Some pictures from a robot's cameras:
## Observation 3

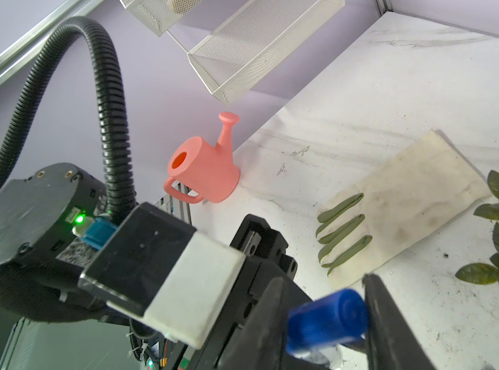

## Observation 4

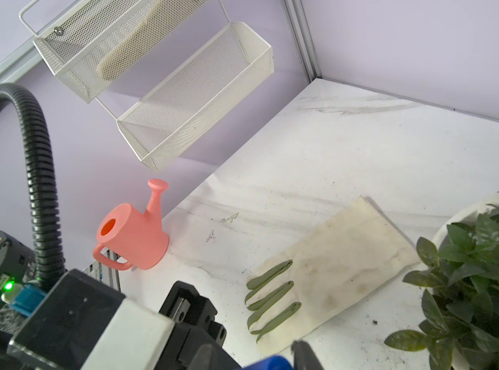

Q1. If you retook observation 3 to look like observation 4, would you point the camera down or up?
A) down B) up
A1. B) up

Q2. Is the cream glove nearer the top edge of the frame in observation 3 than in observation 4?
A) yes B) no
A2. A) yes

